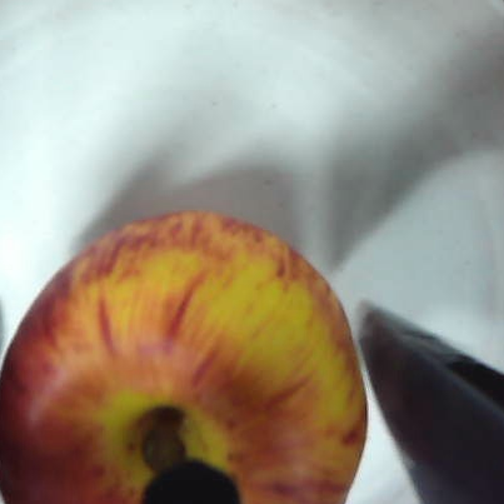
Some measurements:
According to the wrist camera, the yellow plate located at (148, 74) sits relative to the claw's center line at 2.1 inches up.
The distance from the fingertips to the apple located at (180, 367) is 2.0 inches.
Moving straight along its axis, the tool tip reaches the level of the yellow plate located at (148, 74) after 0.9 inches.
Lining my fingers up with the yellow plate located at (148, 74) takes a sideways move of 0.3 inches left.
